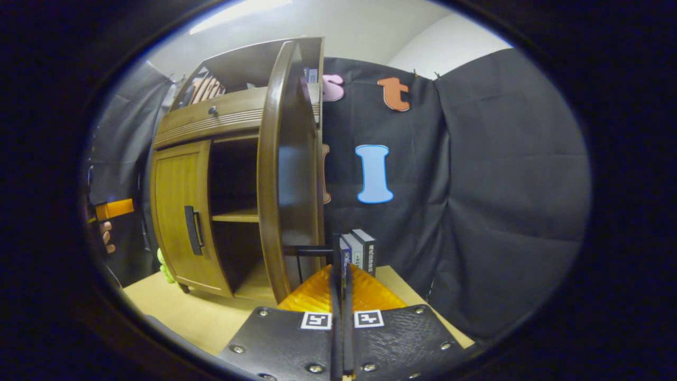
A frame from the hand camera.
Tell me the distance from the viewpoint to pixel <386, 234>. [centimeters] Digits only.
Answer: 74.3
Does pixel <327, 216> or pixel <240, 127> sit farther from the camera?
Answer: pixel <327, 216>
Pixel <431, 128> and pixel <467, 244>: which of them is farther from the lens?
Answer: pixel <431, 128>
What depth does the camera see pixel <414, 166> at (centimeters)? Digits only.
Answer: 75.7
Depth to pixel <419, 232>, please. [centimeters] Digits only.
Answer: 77.2
